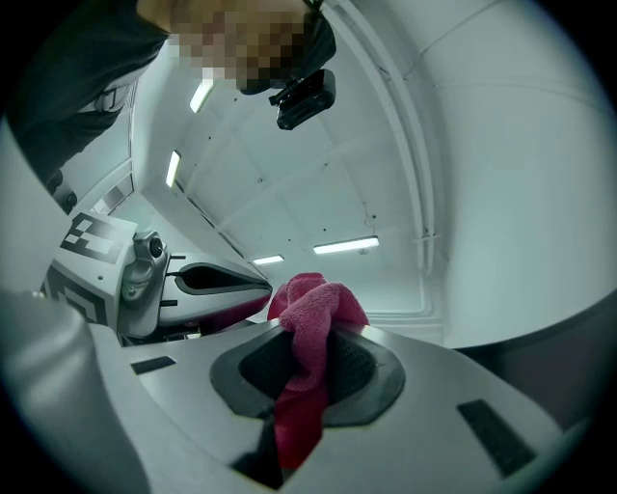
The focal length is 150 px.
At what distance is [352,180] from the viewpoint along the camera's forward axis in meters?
2.056

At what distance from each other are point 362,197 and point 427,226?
106.6 cm

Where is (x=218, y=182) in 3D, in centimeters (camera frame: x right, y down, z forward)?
(-207.4, -150.1, 288.6)

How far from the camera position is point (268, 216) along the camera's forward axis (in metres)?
3.183

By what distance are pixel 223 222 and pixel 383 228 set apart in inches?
162.04

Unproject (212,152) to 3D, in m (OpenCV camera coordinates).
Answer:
(-1.971, -1.955, 2.368)

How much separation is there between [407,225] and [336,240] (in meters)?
1.412

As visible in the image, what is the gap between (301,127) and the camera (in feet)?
5.577

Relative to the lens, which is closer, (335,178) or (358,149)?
(358,149)

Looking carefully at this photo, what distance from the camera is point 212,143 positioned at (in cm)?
219.6

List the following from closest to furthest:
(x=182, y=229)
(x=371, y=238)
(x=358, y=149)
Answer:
(x=358, y=149), (x=371, y=238), (x=182, y=229)

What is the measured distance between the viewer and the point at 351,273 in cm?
350.3

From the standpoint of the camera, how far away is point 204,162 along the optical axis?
258.1 centimetres

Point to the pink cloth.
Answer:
(313,314)

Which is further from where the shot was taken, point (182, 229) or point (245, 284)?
point (182, 229)

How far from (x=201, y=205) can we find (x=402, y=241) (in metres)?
5.253

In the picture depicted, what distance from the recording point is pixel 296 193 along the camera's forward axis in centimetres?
253.0

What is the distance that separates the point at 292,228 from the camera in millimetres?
3236
